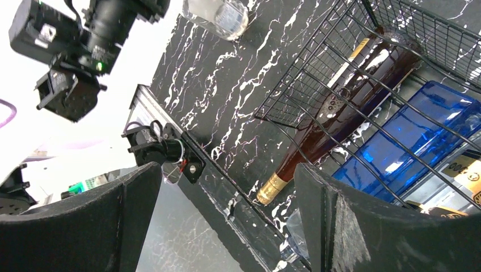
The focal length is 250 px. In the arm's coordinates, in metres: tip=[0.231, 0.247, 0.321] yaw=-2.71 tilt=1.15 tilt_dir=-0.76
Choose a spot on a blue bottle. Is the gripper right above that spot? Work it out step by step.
Blue bottle: pixel (451, 107)
Going straight down, the gripper lands at: (346, 169)
Gap right in the picture ≈ 0.116 m
Gap up in the picture ≈ 0.065 m
Picture right, in the arm's axes = (cos(yaw), sin(yaw)) = (cos(-2.71), sin(-2.71)) = (-0.908, -0.418)
Picture up, in the arm's axes = (-sin(yaw), cos(yaw)) = (0.418, -0.908)
Move = gap right · picture right + gap up · picture up = 0.116 · (-0.908, -0.418) + 0.065 · (0.418, -0.908) = (-0.078, -0.108) m
Goal = tip + move = (0.231, 0.247) + (-0.078, -0.108) = (0.153, 0.139) m
Length of the move = √((-0.078)² + (-0.108)²) = 0.133 m
Lined up (within 0.02 m)? 0.133 ≥ 0.02, so no
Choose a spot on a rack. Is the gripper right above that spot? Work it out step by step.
Rack: pixel (450, 54)
Going straight down, the gripper lands at: (346, 169)
Gap right in the picture ≈ 0.124 m
Gap up in the picture ≈ 0.151 m
Picture right, in the arm's axes = (cos(yaw), sin(yaw)) = (cos(-2.71), sin(-2.71)) = (-0.908, -0.418)
Picture up, in the arm's axes = (-sin(yaw), cos(yaw)) = (0.418, -0.908)
Move = gap right · picture right + gap up · picture up = 0.124 · (-0.908, -0.418) + 0.151 · (0.418, -0.908) = (-0.049, -0.189) m
Goal = tip + move = (0.231, 0.247) + (-0.049, -0.189) = (0.182, 0.058) m
Length of the move = √((-0.049)² + (-0.189)²) = 0.195 m
Lined up (within 0.02 m)? 0.195 ≥ 0.02, so no
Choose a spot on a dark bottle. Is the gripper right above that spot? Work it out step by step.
Dark bottle: pixel (381, 59)
Going straight down, the gripper lands at: (346, 169)
Gap right in the picture ≈ 0.055 m
Gap up in the picture ≈ 0.138 m
Picture right, in the arm's axes = (cos(yaw), sin(yaw)) = (cos(-2.71), sin(-2.71)) = (-0.908, -0.418)
Picture up, in the arm's axes = (-sin(yaw), cos(yaw)) = (0.418, -0.908)
Move = gap right · picture right + gap up · picture up = 0.055 · (-0.908, -0.418) + 0.138 · (0.418, -0.908) = (0.008, -0.148) m
Goal = tip + move = (0.231, 0.247) + (0.008, -0.148) = (0.239, 0.099) m
Length of the move = √(0.008² + (-0.148)²) = 0.148 m
Lined up (within 0.02 m)? 0.148 ≥ 0.02, so no
